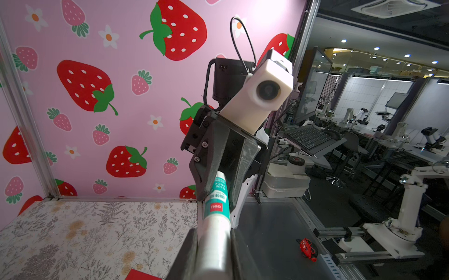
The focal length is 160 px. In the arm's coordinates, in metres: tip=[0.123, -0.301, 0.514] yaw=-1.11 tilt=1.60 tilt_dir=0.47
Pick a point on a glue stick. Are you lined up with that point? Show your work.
Glue stick: at (214, 266)
Spot straight below the gripper: (219, 234)
Offset right in the image: about -0.004 m
Offset up in the image: about -0.025 m
Image right, in the arm's axes = (cos(yaw), sin(yaw)) = (cos(-1.11), sin(-1.11)) = (0.445, -0.896)
Image up, in the arm's axes = (-sin(yaw), cos(yaw)) = (0.896, 0.445)
Move = offset right * image right + offset up * image up = -0.004 * (0.445, -0.896) + (-0.025) * (0.896, 0.445) = (-0.024, -0.008) m
Goal = tip + move = (0.123, -0.301) + (-0.024, -0.008) = (0.099, -0.309) m
Length of the move = sqrt((-0.024)^2 + (-0.008)^2) = 0.025 m
Lined up (within 0.02 m)? 0.025 >= 0.02, so no
